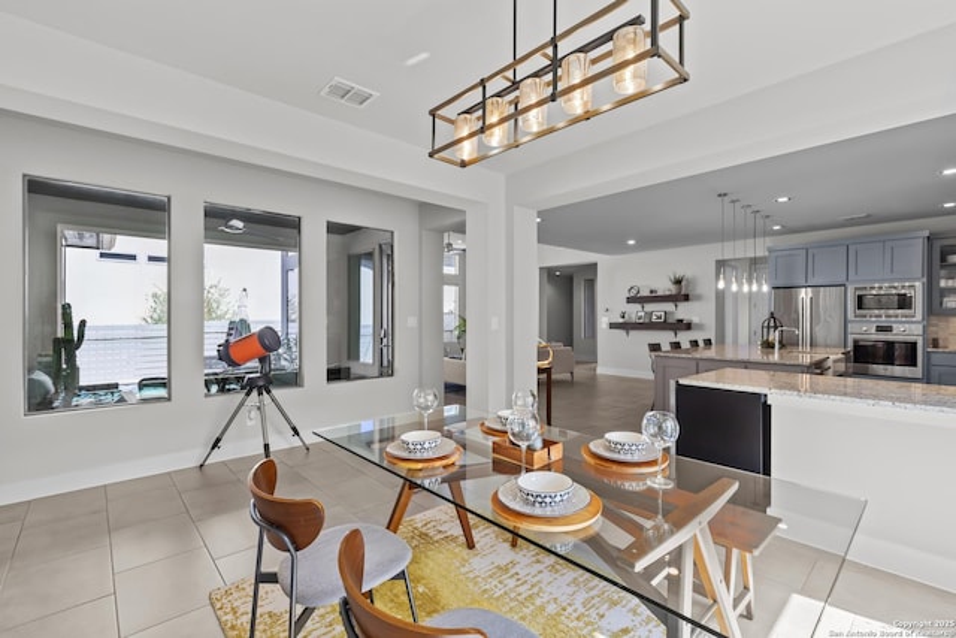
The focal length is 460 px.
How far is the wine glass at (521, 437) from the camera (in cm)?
175.5
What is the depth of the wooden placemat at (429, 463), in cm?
192.2
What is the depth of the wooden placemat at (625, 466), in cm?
181.0
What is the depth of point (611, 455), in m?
1.85
